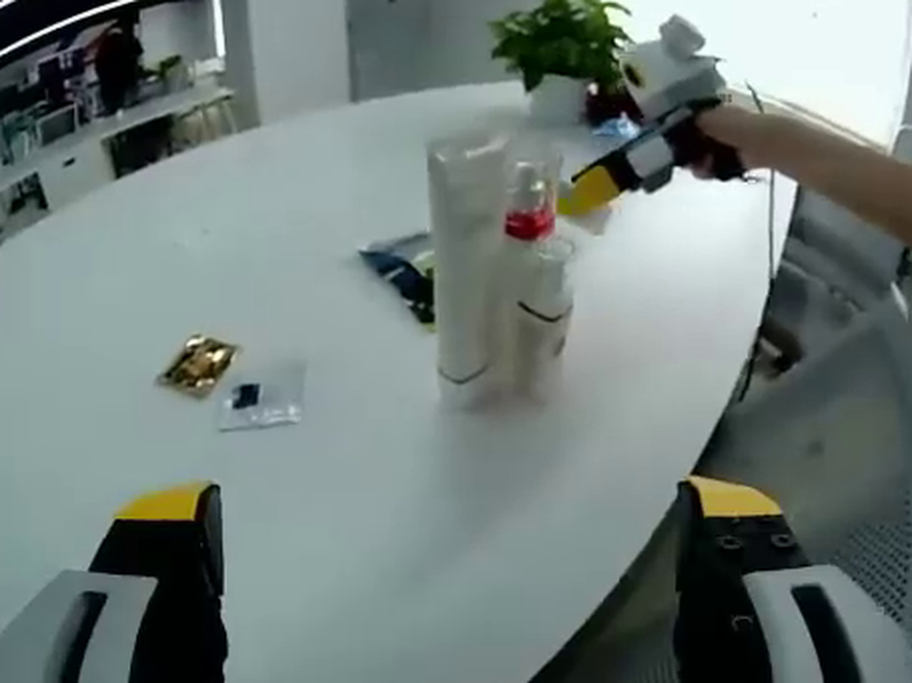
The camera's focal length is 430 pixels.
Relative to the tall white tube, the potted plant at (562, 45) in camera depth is farther.
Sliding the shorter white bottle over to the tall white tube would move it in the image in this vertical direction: up.
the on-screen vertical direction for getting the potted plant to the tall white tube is down
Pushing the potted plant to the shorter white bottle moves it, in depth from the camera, closer
